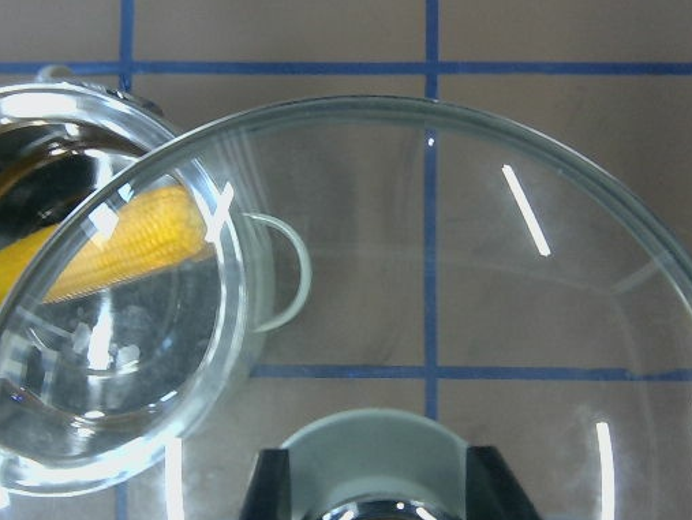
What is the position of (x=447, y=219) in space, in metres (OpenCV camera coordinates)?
(0.075, -0.031, 0.472)

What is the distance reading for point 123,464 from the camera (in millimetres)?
343

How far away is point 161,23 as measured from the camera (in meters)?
0.490

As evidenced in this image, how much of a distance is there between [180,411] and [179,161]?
0.223m

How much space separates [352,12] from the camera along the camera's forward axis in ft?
1.612

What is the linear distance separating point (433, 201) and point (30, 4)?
353 mm

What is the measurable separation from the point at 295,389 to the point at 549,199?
32.9 cm

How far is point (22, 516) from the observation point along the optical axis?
7.80 inches

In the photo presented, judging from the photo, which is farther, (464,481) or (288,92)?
(288,92)

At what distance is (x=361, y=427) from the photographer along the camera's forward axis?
15.6 centimetres

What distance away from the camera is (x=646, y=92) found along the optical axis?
495 mm

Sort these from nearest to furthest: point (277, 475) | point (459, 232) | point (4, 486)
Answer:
point (277, 475), point (4, 486), point (459, 232)

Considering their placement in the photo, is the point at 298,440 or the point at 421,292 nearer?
the point at 298,440

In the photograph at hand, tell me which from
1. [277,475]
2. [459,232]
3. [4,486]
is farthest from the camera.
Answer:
[459,232]

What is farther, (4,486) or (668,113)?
(668,113)

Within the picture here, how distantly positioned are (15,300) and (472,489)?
140 mm

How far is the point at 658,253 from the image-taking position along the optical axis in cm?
19.2

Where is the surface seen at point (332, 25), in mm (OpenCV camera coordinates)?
(-11, -185, 492)

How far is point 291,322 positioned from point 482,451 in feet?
1.149

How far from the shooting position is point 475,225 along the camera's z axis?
45.7cm

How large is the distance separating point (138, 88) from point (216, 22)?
0.080m

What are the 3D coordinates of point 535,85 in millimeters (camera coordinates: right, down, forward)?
(149, -137, 495)

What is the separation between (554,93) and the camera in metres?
0.495
